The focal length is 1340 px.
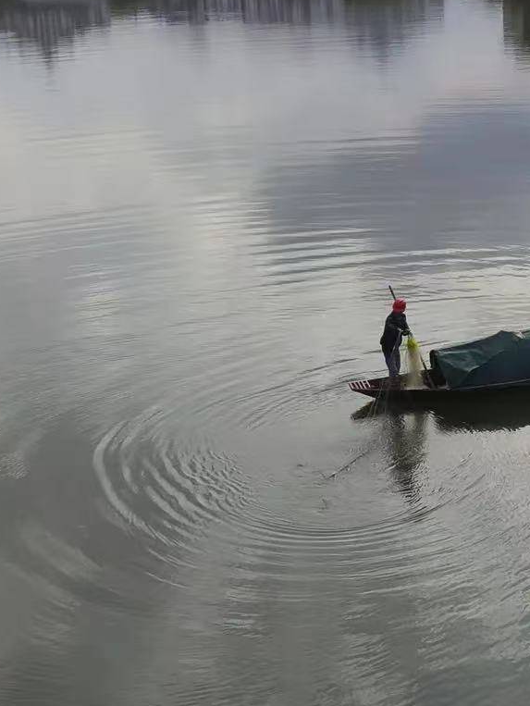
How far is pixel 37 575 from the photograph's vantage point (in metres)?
11.1

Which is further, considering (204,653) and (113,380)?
(113,380)

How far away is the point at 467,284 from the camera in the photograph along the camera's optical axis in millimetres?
16456

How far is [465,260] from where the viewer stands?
57.2 ft

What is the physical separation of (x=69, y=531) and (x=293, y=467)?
6.66 feet

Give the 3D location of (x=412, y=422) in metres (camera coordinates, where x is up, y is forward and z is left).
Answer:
(-0.66, 13.03, -1.43)

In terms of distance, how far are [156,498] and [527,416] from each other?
376cm

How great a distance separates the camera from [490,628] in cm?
996

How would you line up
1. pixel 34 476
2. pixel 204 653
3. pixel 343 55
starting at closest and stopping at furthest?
pixel 204 653
pixel 34 476
pixel 343 55

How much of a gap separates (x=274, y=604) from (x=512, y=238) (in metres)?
9.35

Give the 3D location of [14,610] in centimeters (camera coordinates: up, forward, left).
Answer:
(-195, 1076, 191)

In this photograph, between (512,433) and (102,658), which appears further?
(512,433)

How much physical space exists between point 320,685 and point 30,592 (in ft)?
8.67

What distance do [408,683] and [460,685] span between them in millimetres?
358

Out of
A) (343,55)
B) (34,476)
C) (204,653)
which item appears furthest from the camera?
(343,55)

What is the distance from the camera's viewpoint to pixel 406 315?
15662 mm

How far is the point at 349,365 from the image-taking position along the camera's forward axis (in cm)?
1427

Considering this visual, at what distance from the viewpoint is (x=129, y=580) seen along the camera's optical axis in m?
10.9

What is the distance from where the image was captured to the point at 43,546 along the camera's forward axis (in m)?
11.5

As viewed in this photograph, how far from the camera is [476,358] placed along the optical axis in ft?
42.6

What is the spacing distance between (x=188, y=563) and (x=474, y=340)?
422 centimetres

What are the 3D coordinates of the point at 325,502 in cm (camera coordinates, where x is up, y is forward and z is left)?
(-127, 1165, -52)

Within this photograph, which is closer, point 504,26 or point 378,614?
point 378,614
